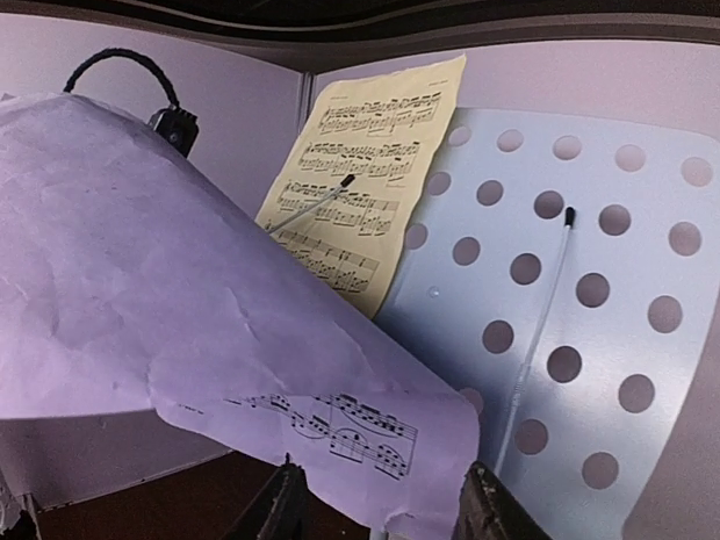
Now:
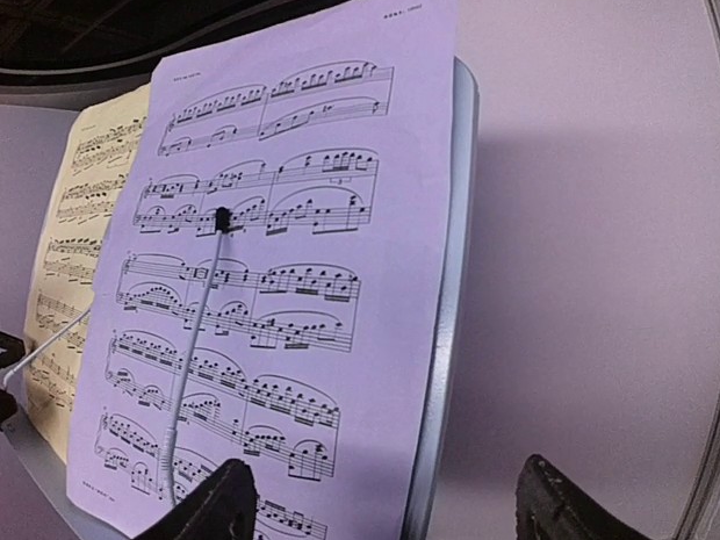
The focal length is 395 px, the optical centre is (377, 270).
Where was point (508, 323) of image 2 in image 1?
hidden
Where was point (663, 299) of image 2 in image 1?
out of view
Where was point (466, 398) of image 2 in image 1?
hidden
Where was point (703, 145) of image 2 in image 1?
out of view
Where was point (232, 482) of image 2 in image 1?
on the gripper
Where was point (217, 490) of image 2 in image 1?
on the gripper
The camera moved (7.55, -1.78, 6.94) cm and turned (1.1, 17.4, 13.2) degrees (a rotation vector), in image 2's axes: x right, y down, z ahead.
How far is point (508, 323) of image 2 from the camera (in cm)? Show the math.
Same point in image 1: hidden, so can't triangulate
Estimated depth ≈ 53.3 cm
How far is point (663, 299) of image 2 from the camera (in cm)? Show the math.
Same point in image 1: out of view, so can't triangulate
Estimated depth ≈ 45.4 cm
